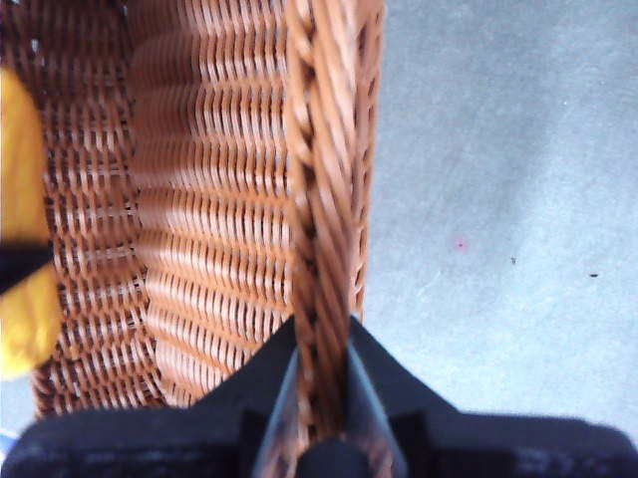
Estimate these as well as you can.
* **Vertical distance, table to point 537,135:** 0.00 m
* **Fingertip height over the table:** 0.20 m
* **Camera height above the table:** 0.33 m
